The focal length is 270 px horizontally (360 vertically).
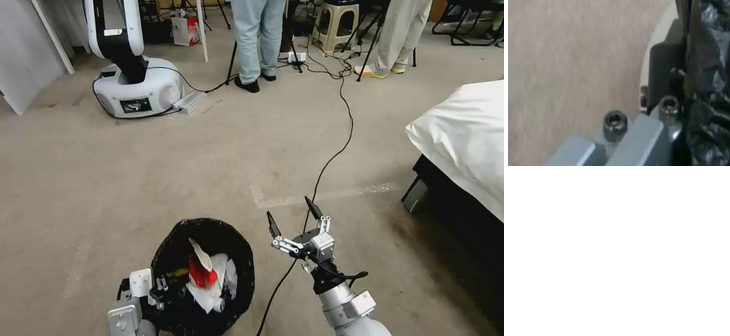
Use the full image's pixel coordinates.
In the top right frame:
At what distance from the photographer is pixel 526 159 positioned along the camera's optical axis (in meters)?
0.433

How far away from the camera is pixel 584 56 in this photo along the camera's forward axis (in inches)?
17.52

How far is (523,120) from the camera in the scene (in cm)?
44.5

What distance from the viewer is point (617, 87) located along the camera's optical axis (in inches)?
16.71

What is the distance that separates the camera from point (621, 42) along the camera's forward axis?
0.437 meters

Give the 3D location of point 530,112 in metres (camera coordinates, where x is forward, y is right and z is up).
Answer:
(0.446, -0.136, -0.033)

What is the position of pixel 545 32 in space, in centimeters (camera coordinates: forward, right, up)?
(46.6, -12.3, 6.5)

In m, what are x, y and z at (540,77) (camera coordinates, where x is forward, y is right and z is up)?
(0.454, -0.124, 0.009)

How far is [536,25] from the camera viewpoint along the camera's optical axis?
471mm

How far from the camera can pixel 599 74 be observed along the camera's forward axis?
1.426ft

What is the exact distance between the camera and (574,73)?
1.453 feet

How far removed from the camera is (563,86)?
44.3cm
